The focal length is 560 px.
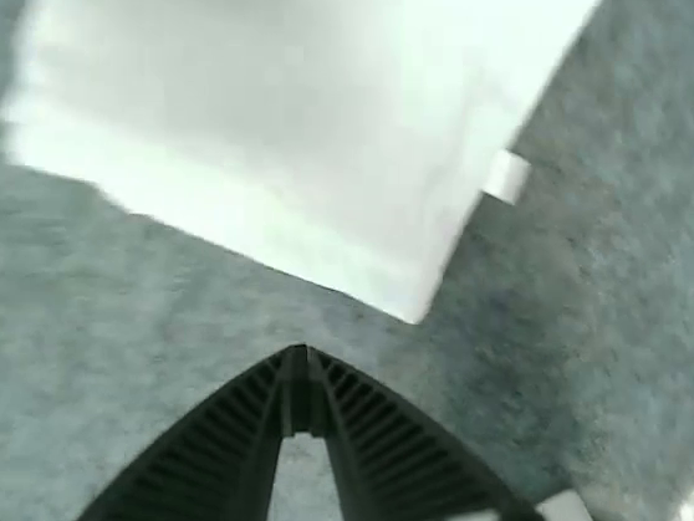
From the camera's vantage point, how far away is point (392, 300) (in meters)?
0.220

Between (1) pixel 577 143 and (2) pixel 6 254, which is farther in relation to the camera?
(2) pixel 6 254

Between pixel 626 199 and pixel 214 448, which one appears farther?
pixel 626 199

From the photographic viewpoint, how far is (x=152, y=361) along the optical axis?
23.3 cm

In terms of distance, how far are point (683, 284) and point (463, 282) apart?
0.264ft

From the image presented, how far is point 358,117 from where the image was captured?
196 mm

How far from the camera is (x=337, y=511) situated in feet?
0.818

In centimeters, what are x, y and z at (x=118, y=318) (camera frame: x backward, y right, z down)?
(-22.7, -9.3, 2.4)

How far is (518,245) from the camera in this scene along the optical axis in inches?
8.25

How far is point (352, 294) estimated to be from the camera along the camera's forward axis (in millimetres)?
220

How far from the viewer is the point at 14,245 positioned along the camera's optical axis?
21.7 cm

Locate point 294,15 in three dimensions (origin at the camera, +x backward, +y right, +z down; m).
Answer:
(-0.186, -0.017, -0.080)

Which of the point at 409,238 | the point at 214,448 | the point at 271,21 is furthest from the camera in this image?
the point at 409,238

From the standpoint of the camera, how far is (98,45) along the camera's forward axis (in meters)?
0.191

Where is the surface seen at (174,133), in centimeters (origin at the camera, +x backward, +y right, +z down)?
(-20.1, -6.1, -4.5)

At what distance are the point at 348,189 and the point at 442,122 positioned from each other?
4.0cm

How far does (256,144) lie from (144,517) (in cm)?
14.4

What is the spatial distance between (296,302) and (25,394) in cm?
12.6

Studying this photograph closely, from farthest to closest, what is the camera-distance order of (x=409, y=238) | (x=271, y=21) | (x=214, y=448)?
1. (x=409, y=238)
2. (x=271, y=21)
3. (x=214, y=448)

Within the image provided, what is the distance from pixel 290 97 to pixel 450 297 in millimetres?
96

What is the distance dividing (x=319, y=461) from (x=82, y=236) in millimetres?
135

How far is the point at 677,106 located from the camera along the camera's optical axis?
190mm
